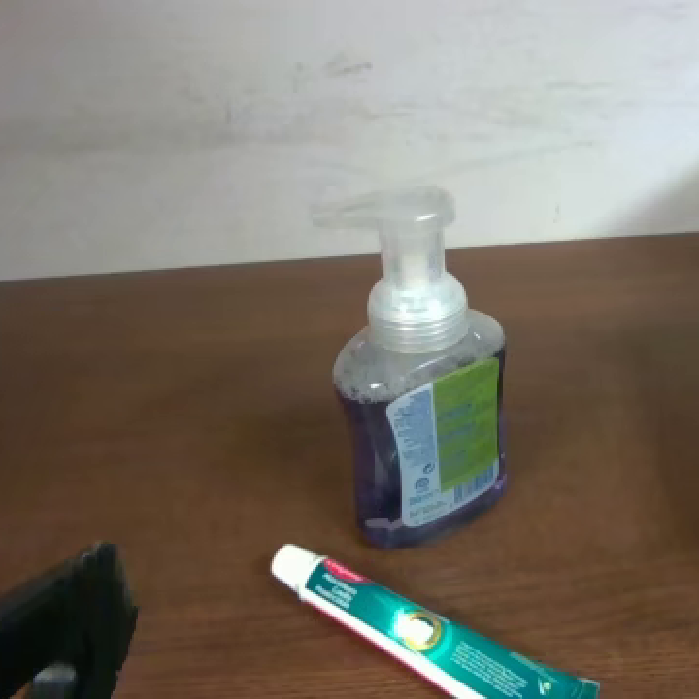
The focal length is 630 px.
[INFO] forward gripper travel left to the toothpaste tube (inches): 3.7
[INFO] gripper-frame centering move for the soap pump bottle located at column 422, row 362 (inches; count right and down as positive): (-0.2, +1.8)
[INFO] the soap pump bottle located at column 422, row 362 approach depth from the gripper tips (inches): 6.2
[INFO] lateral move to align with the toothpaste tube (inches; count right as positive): +0.4
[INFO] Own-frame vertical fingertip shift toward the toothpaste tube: down
